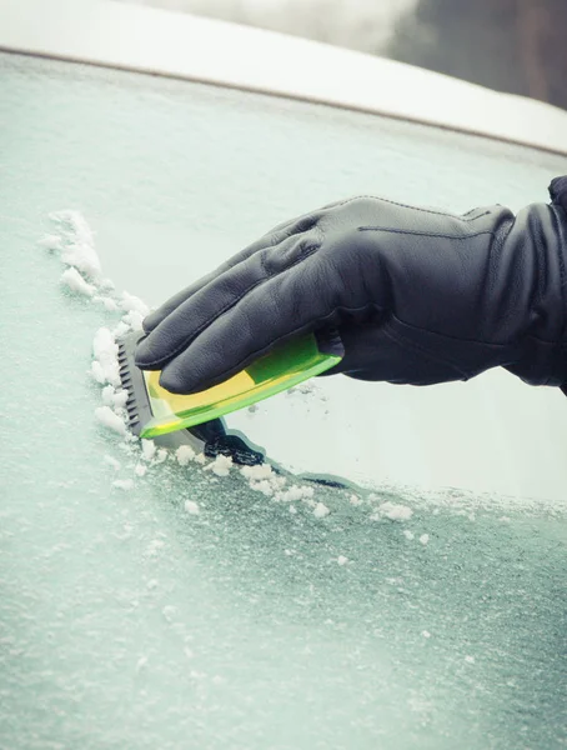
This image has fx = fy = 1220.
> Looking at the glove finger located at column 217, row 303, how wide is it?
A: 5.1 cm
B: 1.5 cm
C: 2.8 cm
C
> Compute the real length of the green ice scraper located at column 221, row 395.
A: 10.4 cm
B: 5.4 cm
A
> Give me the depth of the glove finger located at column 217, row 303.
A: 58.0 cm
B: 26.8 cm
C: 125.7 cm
A
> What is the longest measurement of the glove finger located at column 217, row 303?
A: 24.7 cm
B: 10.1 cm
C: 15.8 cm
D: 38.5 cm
B
